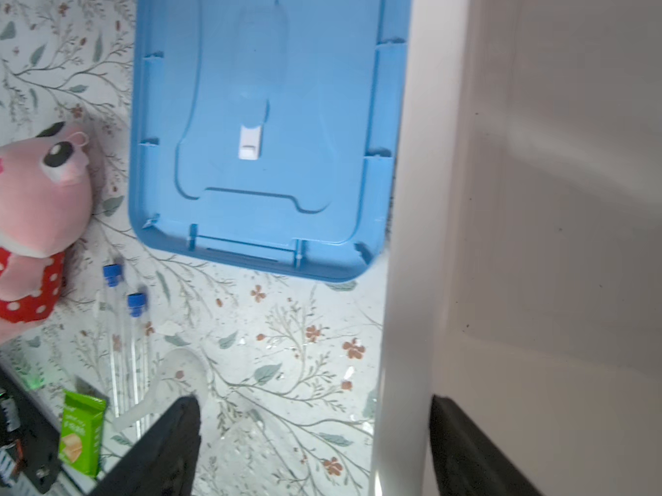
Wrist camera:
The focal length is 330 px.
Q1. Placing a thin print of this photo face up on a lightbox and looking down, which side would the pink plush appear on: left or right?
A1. left

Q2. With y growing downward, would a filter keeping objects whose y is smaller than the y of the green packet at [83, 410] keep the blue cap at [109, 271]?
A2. yes

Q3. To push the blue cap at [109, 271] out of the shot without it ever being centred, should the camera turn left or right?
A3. right

